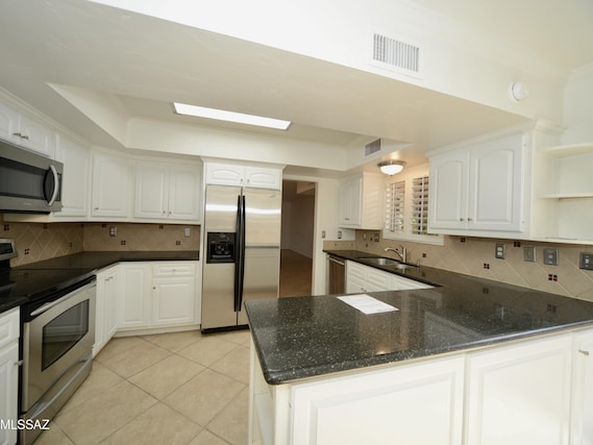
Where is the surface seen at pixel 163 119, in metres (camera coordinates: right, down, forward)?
(-1.48, -1.13, 2.55)

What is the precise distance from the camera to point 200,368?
2163mm

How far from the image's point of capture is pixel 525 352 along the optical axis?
1107 millimetres

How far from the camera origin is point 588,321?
1231 mm

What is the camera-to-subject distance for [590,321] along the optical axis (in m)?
1.24

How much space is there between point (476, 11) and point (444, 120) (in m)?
0.59

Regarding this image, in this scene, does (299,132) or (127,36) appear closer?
(127,36)

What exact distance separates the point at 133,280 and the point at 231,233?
47.5 inches

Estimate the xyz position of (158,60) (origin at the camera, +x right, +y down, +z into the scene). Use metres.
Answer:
(-0.68, -0.79, 1.13)

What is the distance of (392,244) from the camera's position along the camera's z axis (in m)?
3.30

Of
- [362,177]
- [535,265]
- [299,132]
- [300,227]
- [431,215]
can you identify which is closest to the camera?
[535,265]

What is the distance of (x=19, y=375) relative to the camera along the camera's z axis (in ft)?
4.21

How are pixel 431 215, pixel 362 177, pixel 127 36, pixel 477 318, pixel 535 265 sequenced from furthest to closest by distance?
pixel 362 177
pixel 431 215
pixel 535 265
pixel 477 318
pixel 127 36

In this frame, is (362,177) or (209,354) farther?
(362,177)

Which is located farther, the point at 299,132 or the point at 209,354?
the point at 299,132

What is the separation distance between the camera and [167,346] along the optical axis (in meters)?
2.52

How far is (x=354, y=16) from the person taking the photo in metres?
1.14

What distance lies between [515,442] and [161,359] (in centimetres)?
265

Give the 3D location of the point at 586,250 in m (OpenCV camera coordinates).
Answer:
(1.94, 0.19, 1.63)

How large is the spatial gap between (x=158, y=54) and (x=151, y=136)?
1787 millimetres

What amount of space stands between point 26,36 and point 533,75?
2.90 meters

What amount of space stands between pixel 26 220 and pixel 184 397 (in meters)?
1.89

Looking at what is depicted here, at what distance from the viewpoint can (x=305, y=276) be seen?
5.77 meters
